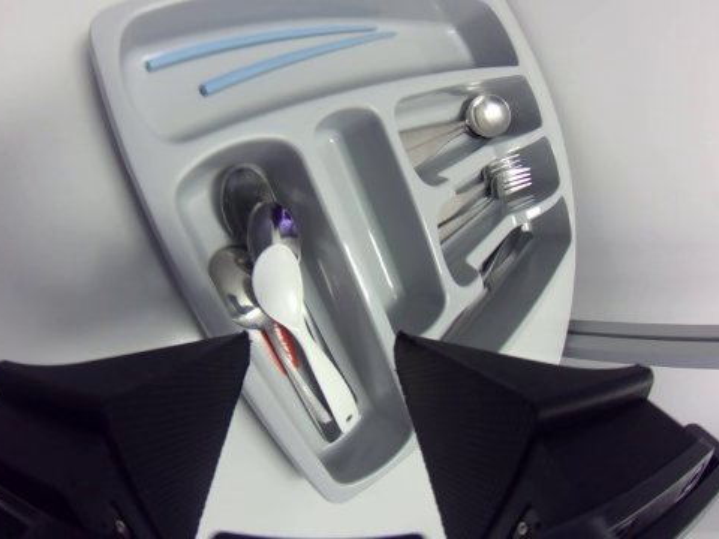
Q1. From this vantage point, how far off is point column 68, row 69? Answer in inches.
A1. 3.9 in

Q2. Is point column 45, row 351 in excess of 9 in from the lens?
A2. no

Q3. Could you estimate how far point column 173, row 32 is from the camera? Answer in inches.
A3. 4.8 in

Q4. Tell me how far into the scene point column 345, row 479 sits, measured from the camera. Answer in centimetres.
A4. 17.1 cm

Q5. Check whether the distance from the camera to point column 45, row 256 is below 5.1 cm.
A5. no

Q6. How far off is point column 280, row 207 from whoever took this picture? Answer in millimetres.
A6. 147 mm

